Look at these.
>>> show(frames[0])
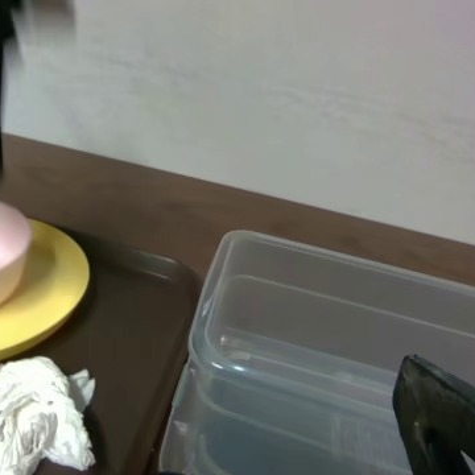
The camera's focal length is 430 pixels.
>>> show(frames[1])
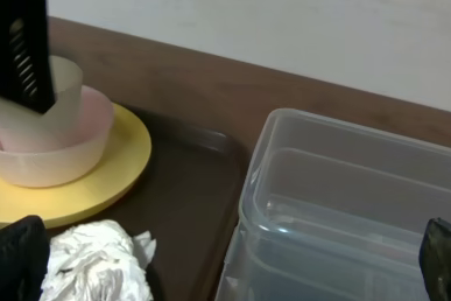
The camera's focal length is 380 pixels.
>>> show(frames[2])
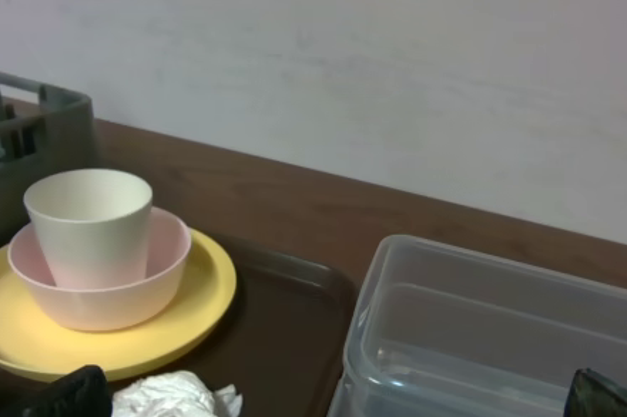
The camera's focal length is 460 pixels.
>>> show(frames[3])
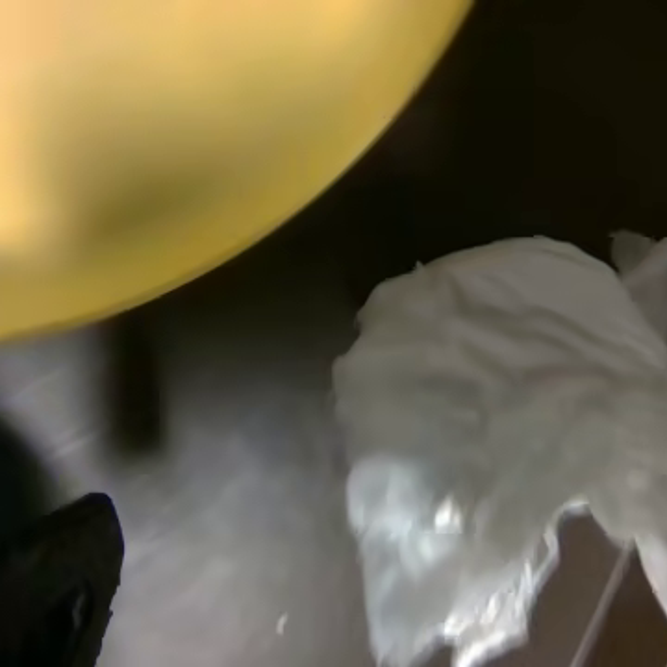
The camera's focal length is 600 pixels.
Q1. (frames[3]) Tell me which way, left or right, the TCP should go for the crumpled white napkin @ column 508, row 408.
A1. Right

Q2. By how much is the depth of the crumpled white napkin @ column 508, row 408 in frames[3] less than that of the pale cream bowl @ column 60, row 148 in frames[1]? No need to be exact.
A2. 0.20 m

